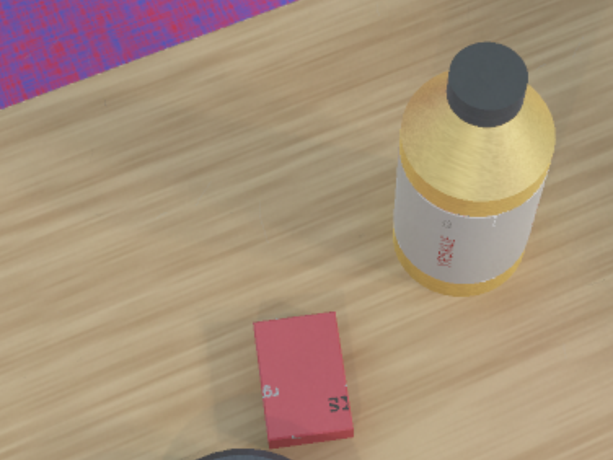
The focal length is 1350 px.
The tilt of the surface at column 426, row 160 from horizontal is 56 degrees.
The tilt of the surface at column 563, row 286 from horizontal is 0 degrees.
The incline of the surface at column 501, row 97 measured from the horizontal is 1 degree.
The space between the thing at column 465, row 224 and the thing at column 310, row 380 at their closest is 41 millimetres.
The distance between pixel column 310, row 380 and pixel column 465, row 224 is 100 millimetres.
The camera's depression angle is 64 degrees.
